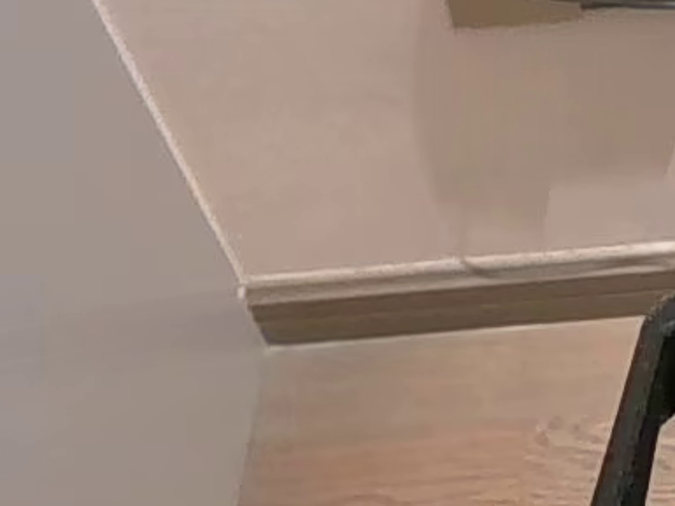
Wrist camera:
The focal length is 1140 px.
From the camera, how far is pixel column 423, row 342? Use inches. Roughly 37.7 in.
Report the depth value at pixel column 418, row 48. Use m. About 0.780 m.
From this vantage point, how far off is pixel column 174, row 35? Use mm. It's about 799 mm away.
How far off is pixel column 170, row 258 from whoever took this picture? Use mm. It's roughly 843 mm from the lens.
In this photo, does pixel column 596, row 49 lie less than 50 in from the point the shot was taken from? yes
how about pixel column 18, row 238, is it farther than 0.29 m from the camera yes
